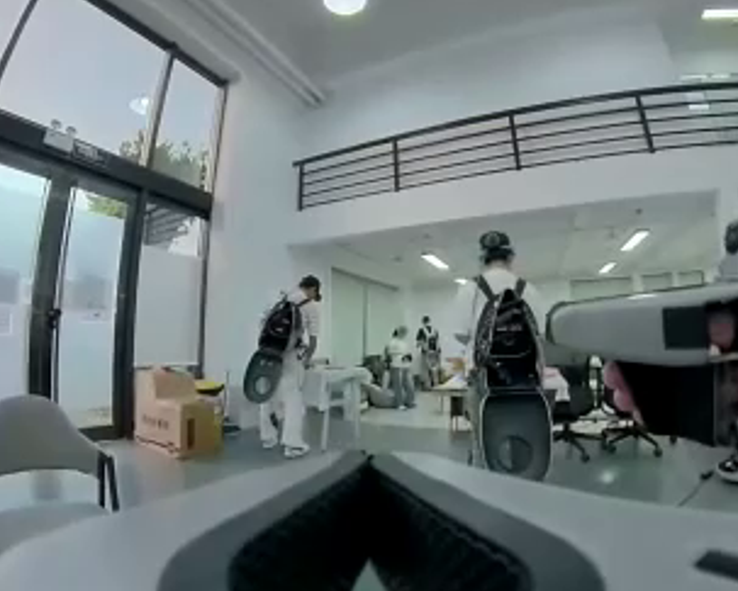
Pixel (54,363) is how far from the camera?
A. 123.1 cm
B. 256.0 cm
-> B
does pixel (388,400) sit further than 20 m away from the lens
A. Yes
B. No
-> B
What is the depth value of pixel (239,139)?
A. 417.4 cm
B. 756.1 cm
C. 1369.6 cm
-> A
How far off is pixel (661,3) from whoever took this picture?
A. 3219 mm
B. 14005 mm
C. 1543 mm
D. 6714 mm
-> A
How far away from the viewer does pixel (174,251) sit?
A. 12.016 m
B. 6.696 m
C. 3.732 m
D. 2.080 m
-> C
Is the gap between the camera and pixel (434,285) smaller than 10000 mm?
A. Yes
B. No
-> A
